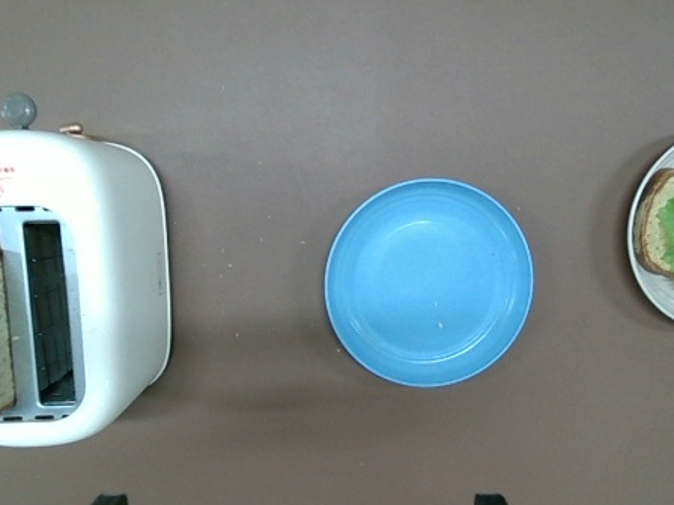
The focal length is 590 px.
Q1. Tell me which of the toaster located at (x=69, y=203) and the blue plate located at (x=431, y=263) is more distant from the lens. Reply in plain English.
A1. Between the blue plate located at (x=431, y=263) and the toaster located at (x=69, y=203), the one that lies farther from the camera is the blue plate.

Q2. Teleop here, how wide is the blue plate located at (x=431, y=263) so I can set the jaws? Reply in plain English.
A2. The real-world width of the blue plate located at (x=431, y=263) is close to 19.9 cm.

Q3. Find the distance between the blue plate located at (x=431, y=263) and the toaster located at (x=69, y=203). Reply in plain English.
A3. The actual distance between the blue plate located at (x=431, y=263) and the toaster located at (x=69, y=203) is close to 32.3 cm.

